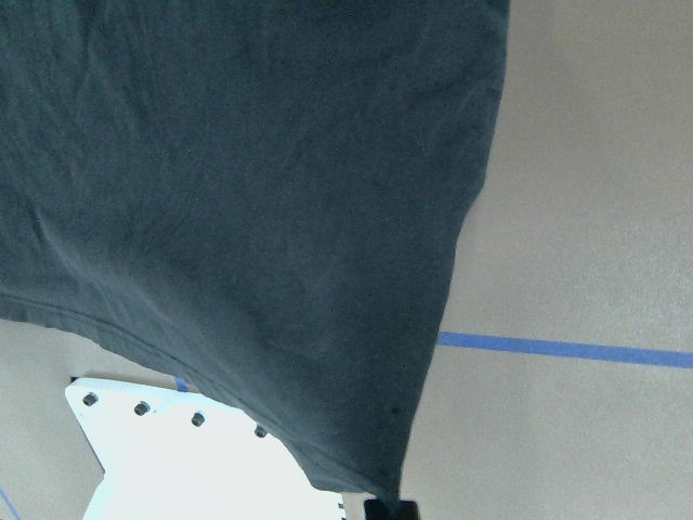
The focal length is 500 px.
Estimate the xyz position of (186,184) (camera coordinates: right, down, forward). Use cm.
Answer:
(-9.7, -4.5, 30.3)

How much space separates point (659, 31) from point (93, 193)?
1.072 feet

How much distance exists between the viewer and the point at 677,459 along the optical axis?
0.948ft

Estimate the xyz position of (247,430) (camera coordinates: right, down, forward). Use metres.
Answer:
(-0.079, 0.136, 0.395)

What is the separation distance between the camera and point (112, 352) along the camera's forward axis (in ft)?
1.308

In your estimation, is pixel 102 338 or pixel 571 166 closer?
pixel 571 166

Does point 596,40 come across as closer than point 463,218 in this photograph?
Yes

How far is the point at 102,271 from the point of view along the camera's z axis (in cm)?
33.7

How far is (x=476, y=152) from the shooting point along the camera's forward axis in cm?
24.3

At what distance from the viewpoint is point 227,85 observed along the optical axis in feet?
0.887

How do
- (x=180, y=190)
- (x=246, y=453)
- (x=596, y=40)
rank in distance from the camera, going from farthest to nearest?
(x=246, y=453), (x=180, y=190), (x=596, y=40)

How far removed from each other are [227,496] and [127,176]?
0.287 metres

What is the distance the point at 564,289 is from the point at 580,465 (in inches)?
5.02

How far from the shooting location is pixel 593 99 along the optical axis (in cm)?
22.0

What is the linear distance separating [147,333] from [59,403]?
22.0 cm

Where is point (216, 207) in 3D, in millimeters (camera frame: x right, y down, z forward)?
(-79, -31, 300)

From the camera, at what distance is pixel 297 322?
30.2cm

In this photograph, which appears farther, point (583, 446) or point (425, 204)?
point (583, 446)

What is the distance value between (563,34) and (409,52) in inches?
2.62

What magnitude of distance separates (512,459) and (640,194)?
0.192 metres

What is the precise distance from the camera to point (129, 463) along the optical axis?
0.475 meters

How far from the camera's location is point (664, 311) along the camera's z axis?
0.253 metres

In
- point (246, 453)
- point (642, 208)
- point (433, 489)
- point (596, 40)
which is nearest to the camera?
point (596, 40)
